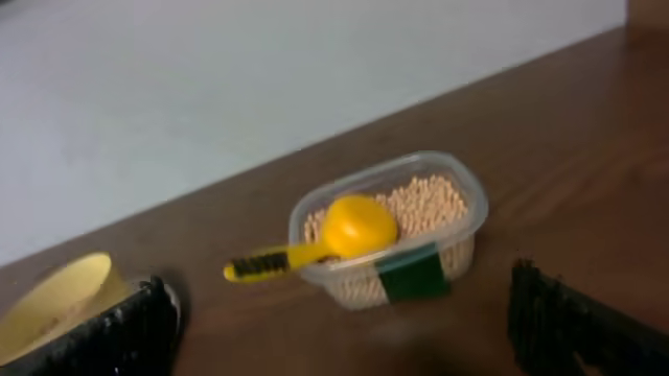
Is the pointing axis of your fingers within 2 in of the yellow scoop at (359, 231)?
No
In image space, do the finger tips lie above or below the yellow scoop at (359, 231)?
Below
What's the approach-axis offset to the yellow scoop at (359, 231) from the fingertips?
Approximately 15.8 cm
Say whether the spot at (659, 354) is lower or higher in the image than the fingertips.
Lower
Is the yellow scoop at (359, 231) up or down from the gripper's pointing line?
Down
